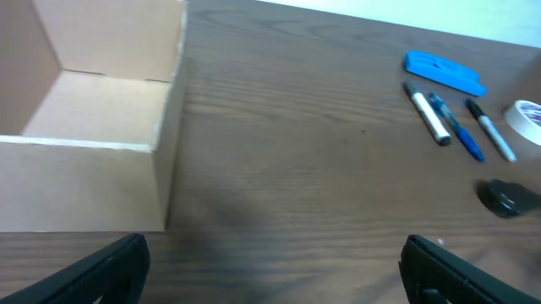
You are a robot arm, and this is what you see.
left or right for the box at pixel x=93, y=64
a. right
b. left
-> b
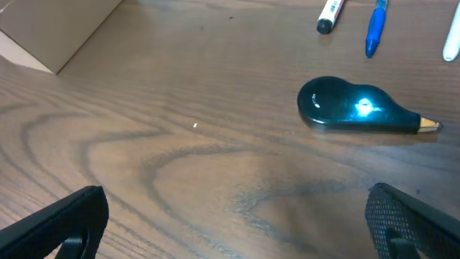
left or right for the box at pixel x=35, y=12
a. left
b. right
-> a
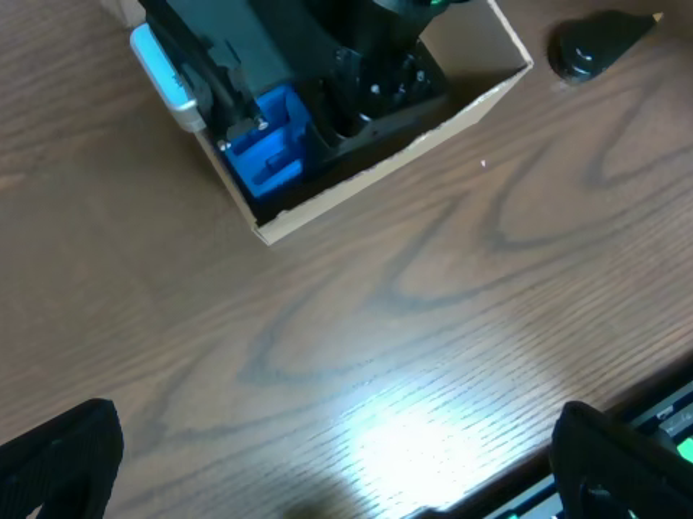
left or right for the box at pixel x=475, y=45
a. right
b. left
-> a
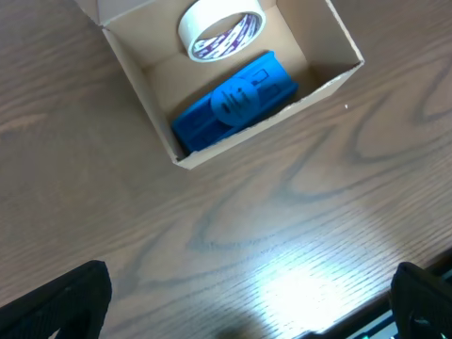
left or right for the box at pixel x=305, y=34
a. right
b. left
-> a
